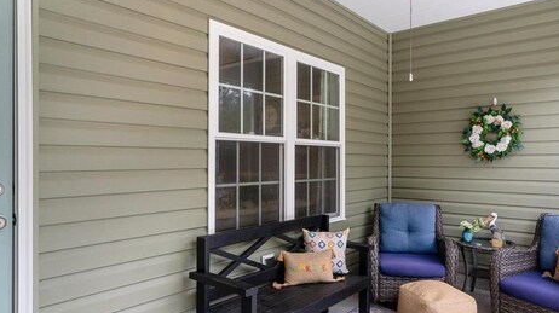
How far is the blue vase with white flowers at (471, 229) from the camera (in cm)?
376.2
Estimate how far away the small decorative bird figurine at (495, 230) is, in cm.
371.5
